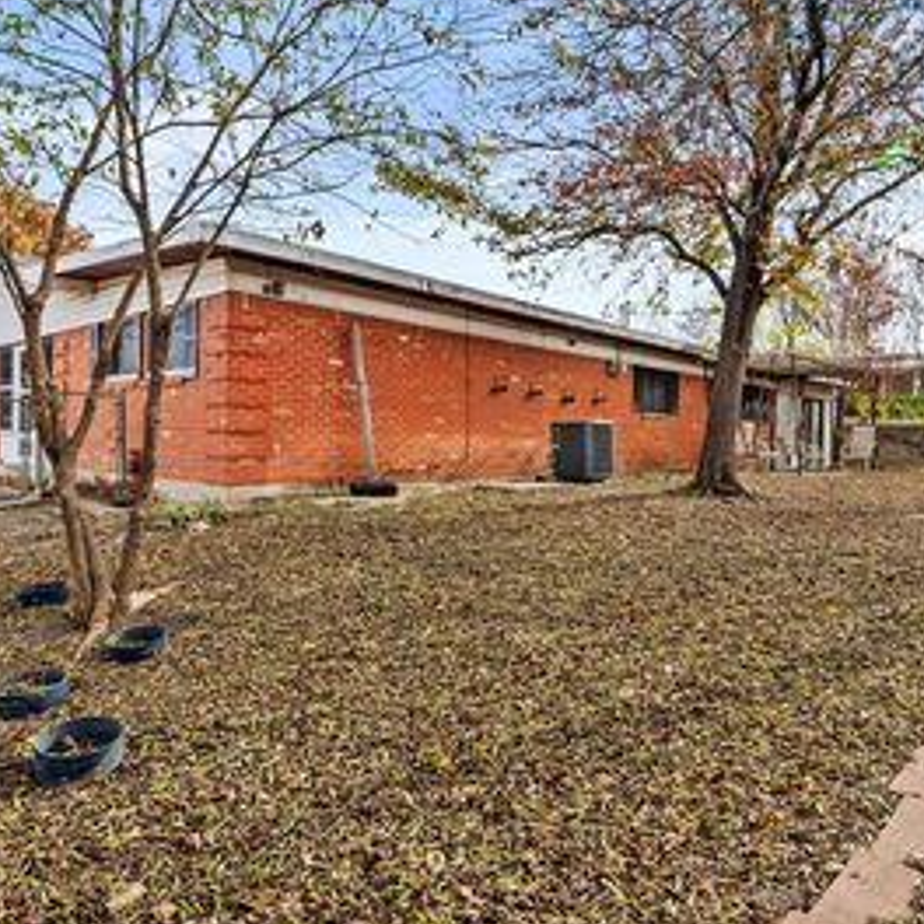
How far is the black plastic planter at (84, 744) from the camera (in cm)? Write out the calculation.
Edges: (29, 758), (127, 738)
True size ≈ 30.3 cm
Size in pixels = sqrt((127 - 29)^2 + (758 - 738)^2) = 100 px
Focal length ≈ 760 px
Depth = focal length * true size / size in pixels = 760 * 30.3 / 100 = 230.3 cm
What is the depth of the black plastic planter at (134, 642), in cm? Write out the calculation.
Edges: (100, 649), (168, 637)
True size ≈ 30.1 cm
Size in pixels = sqrt((168 - 100)^2 + (649 - 637)^2) = 69 px
Depth = focal length * true size / size in pixels = 760 * 30.1 / 69 = 331.5 cm
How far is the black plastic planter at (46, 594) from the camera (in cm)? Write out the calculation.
Edges: (14, 596), (71, 592)
True size ≈ 31.2 cm
Size in pixels = sqrt((71 - 14)^2 + (596 - 592)^2) = 57 px
Depth = focal length * true size / size in pixels = 760 * 31.2 / 57 = 416.0 cm
